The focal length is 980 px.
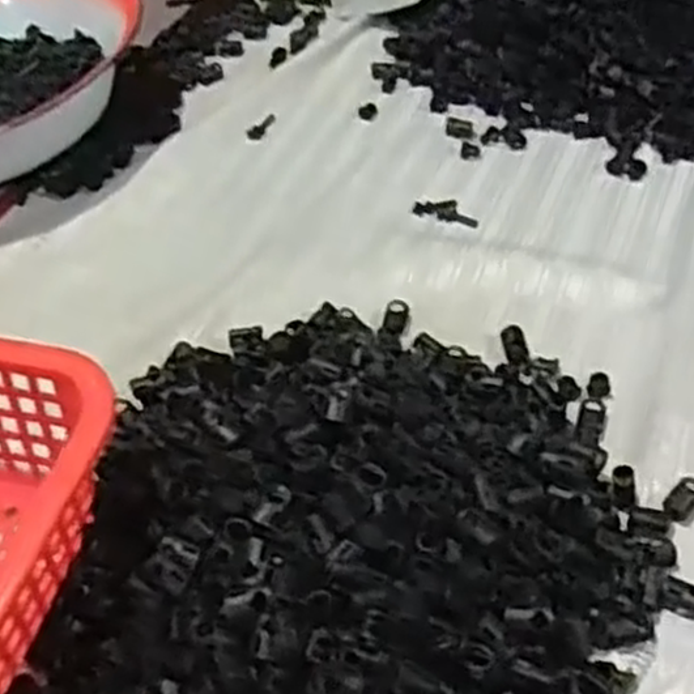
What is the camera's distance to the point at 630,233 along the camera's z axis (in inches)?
23.07

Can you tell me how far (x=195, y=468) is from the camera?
449 millimetres

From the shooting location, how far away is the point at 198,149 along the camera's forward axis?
27.33 inches

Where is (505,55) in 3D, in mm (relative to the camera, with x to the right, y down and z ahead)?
(114, -209, 696)

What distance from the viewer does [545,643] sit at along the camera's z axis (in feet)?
1.263

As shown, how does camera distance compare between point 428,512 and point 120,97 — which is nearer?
point 428,512

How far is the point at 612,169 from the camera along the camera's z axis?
2.078 feet

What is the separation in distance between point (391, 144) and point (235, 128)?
4.49 inches

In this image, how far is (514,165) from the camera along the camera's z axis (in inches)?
25.58

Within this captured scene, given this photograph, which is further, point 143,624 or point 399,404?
point 399,404

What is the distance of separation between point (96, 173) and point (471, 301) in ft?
0.945

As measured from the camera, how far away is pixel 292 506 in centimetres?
41.8

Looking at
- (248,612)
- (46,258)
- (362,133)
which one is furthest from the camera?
(362,133)

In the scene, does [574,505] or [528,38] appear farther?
[528,38]

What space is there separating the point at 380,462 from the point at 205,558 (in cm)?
8.5

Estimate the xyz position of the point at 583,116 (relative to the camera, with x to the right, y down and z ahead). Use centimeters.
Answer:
(16.3, -15.9, 66.5)

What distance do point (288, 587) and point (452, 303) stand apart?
22.4 centimetres

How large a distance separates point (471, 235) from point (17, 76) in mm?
368

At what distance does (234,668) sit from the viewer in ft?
1.243

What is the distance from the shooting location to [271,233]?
2.039ft

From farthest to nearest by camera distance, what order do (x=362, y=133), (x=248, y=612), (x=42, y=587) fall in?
(x=362, y=133), (x=42, y=587), (x=248, y=612)

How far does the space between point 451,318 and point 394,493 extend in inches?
6.28

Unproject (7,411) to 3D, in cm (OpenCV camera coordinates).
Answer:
(-15.7, 3.0, 46.7)
